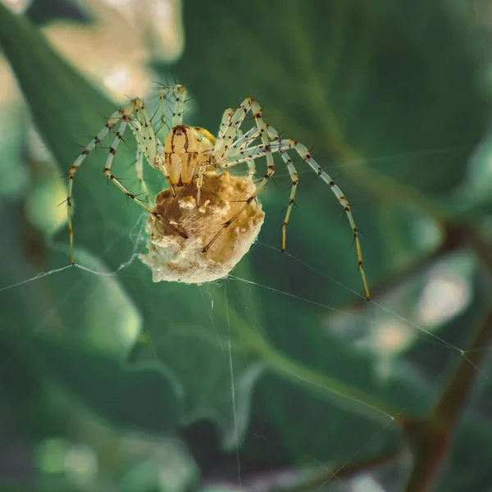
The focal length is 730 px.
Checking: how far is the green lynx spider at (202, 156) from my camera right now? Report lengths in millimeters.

92

